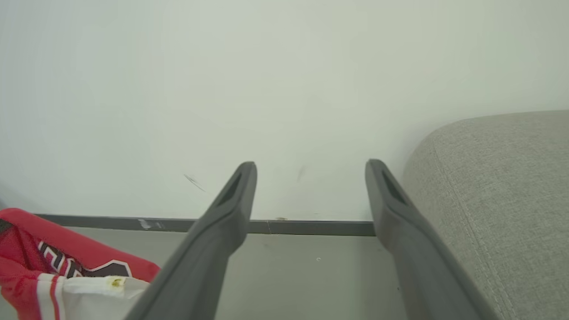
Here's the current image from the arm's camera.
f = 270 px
How far do you reckon the clothing near <52, 272> is from the seat near <553, 211>? In centimetres, please. -> 41.7 cm
How far does the camera sit from the clothing near <52, 272>? In centimetres, please. -> 23.9 cm
Which one is more distant from the lens: point <420, 132> or the seat near <553, 211>? -> Point <420, 132>
